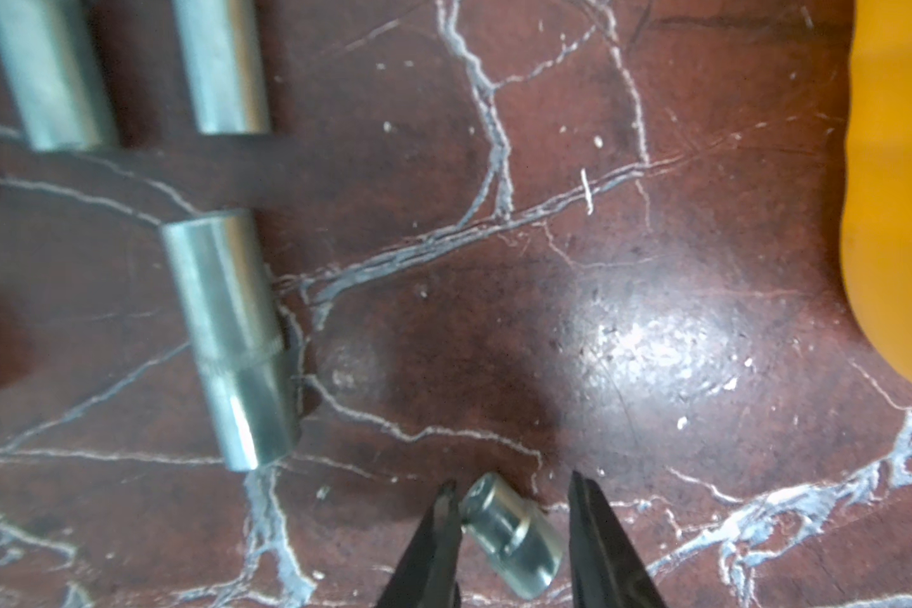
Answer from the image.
Query: Going by the picture, should the silver socket @ column 211, row 243 be shifted left or right to make it less off-centre?
Result: right
Query: From this camera angle, which side of the silver socket @ column 211, row 243 should you avoid searching to find the short socket @ column 520, row 541: right or left?
Result: left
